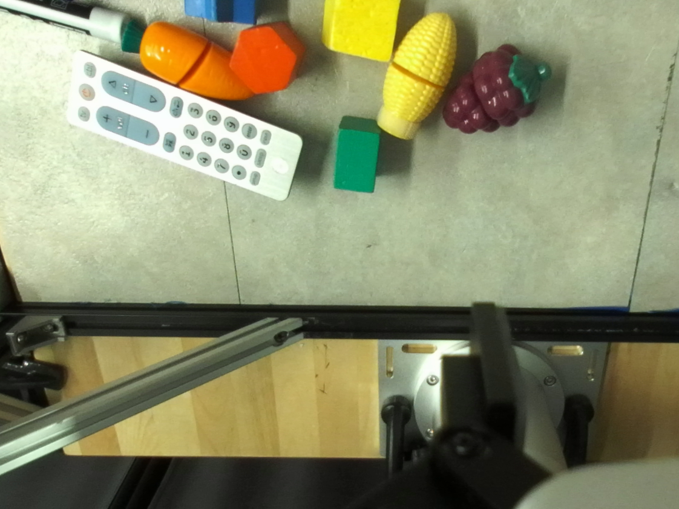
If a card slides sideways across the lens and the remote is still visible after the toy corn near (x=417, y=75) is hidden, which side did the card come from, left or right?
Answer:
right
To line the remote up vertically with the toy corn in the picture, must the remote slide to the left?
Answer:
no
